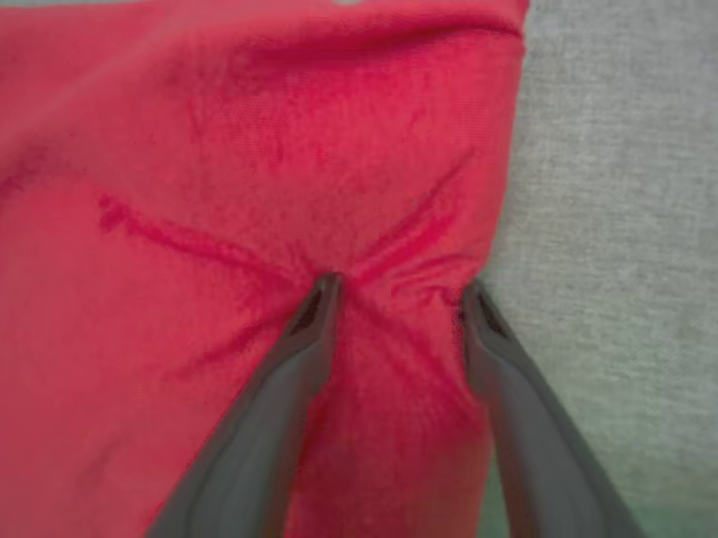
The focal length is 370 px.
Q1. What is the distance between the camera and the point at (221, 102)?
A1. Approx. 11.1 cm

Q2. Using depth, how far is the point at (529, 196) from the point at (455, 136)?
A2. Approx. 2.5 cm

Q3. What's the distance from my viewpoint to the point at (529, 196)?
A3. Approx. 8.8 cm

Q4. i need the depth for the point at (167, 149)
A4. Approx. 11.5 cm

Q5. Which of the point at (455, 136) and the point at (147, 253) is at the front, depth-wise?
A5. The point at (455, 136)

Q6. What's the camera depth reading for the point at (105, 240)?
A6. Approx. 12.4 cm

Q7. Estimate the camera's range to the point at (201, 154).
A7. Approx. 11.3 cm

